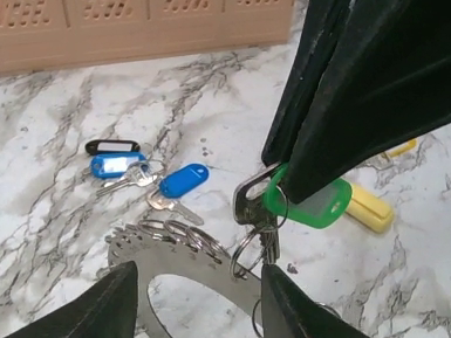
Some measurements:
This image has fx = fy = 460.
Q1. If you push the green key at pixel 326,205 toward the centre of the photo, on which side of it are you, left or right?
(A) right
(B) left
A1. (A) right

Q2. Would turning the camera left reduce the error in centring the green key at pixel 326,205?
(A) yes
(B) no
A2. (B) no

